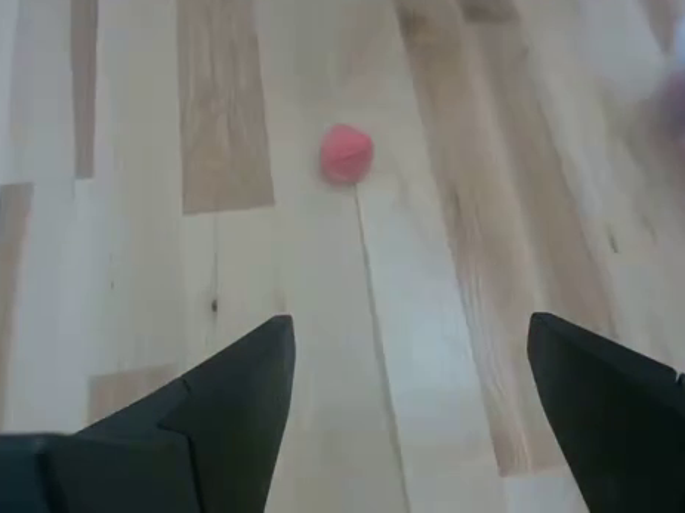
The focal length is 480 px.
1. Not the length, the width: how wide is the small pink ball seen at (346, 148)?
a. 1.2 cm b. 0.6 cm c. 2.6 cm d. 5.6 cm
c
